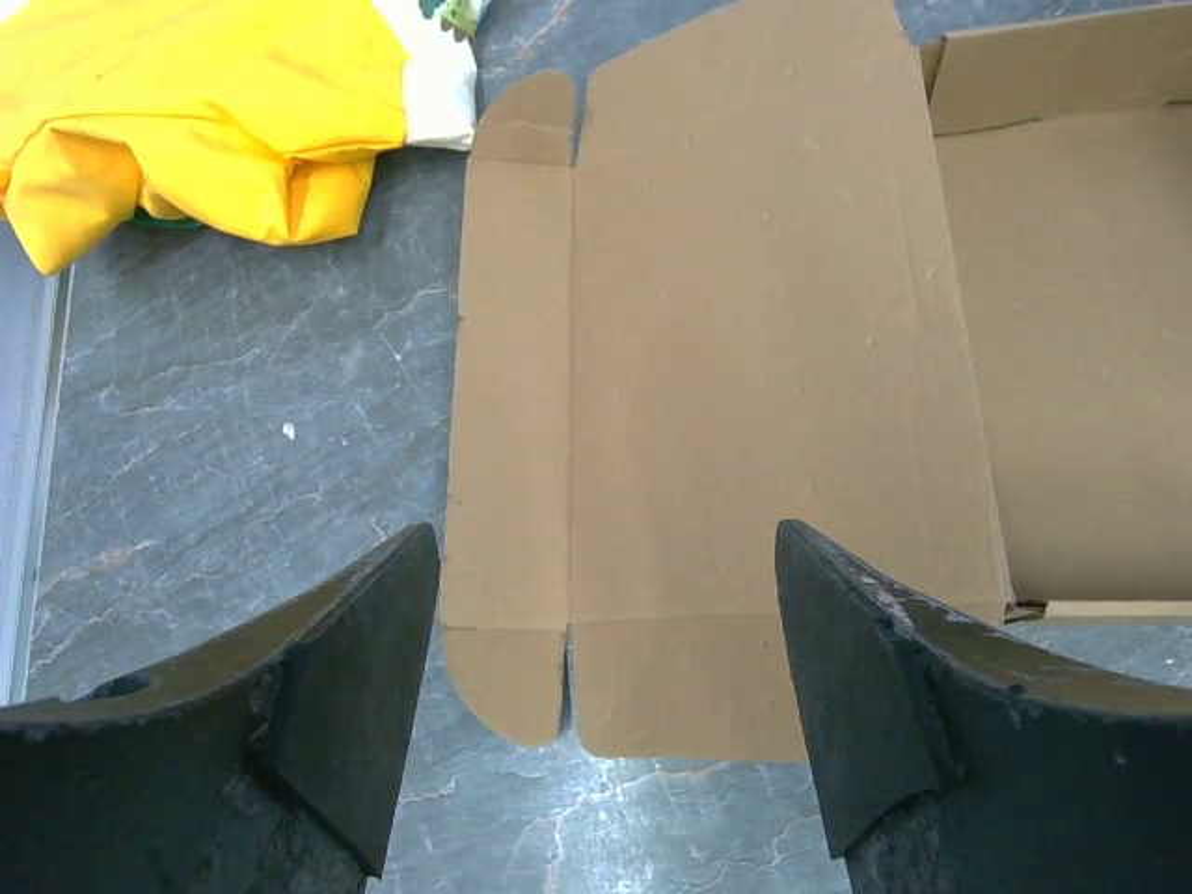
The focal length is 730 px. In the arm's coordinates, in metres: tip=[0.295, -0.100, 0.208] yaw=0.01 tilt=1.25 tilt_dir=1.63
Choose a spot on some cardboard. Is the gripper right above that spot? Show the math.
Cardboard: at (714, 345)
Spot straight below the gripper: (659, 630)
Error right in the picture: about 0.030 m
Error up in the picture: about 0.114 m
Picture right, in the arm's axes = (cos(yaw), sin(yaw)) = (cos(0.01), sin(0.01)) = (1.000, 0.010)
Picture up, in the arm's axes = (-sin(yaw), cos(yaw)) = (-0.010, 1.000)
Move = error right * picture right + error up * picture up = 0.030 * (1.000, 0.010) + 0.114 * (-0.010, 1.000) = (0.029, 0.114) m
New position = tip + move = (0.295, -0.100) + (0.029, 0.114) = (0.324, 0.014) m
Length of the move = sqrt(0.029^2 + 0.114^2) = 0.118 m
Lined up (within 0.02 m)? 0.118 >= 0.02, so no
